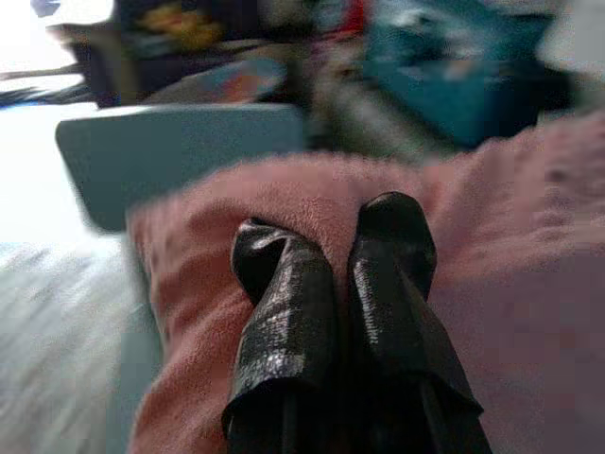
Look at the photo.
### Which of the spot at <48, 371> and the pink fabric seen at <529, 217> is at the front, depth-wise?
the pink fabric seen at <529, 217>

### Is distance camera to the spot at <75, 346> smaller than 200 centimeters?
yes

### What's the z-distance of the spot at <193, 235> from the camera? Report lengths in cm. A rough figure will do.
12 centimeters

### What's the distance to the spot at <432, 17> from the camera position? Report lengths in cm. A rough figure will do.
94 centimeters

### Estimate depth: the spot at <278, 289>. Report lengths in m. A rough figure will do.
0.07 meters

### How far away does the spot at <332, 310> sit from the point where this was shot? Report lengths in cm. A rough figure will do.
7 centimeters

